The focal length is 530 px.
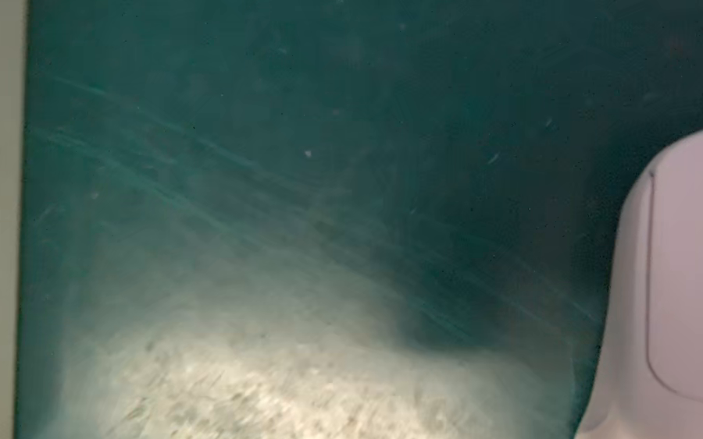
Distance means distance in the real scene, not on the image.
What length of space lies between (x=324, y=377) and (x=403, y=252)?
4.0 centimetres

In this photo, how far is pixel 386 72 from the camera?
0.132 m

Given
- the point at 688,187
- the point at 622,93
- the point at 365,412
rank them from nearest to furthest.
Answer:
the point at 688,187 → the point at 622,93 → the point at 365,412

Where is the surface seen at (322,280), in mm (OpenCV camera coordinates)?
(-7, 15, 143)

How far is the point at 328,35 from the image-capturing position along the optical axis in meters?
0.133

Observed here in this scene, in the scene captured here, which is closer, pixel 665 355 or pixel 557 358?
pixel 665 355

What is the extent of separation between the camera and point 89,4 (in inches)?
5.58

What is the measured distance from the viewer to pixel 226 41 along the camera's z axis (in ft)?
0.452

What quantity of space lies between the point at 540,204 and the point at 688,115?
0.040 m

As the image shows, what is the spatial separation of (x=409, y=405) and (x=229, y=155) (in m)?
0.080

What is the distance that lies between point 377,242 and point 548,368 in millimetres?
56

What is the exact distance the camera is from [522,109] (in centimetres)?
12.8

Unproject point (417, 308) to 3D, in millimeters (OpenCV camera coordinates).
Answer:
(18, 22, 140)

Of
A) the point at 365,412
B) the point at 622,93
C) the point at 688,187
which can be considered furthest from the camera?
the point at 365,412

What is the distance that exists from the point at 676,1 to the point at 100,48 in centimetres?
14.3

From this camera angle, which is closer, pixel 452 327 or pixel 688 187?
pixel 688 187

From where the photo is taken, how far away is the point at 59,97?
0.147 metres

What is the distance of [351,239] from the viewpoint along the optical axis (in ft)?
0.459

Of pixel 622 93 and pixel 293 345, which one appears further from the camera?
pixel 293 345

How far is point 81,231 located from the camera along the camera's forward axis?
152mm

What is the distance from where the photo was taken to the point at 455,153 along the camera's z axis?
5.20 inches

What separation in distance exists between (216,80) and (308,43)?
2.5 centimetres

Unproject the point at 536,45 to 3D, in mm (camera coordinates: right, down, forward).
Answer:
(45, -39, 126)
